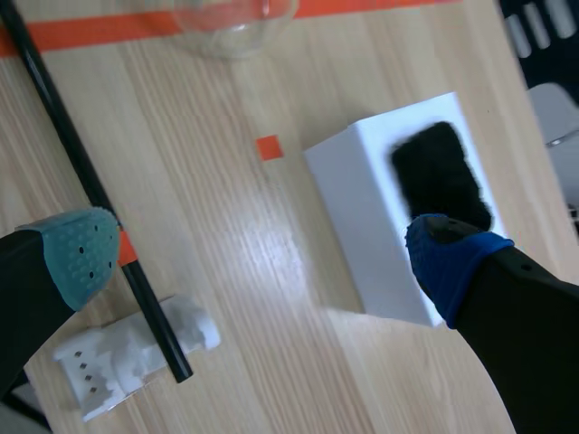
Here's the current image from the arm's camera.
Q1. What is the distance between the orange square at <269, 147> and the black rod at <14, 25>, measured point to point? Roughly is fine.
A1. around 18 cm

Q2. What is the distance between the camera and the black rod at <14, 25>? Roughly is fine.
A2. around 22 cm

